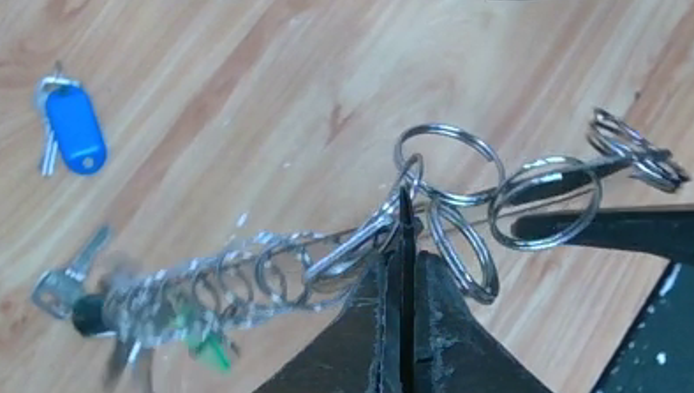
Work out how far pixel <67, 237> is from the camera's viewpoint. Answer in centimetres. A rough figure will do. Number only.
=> 41
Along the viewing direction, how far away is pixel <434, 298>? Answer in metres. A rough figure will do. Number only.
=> 0.11
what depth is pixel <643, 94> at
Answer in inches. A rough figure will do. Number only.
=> 17
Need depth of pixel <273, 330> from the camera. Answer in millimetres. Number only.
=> 408
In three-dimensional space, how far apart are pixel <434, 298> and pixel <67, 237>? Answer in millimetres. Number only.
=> 333
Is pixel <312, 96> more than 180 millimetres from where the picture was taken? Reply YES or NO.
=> YES.
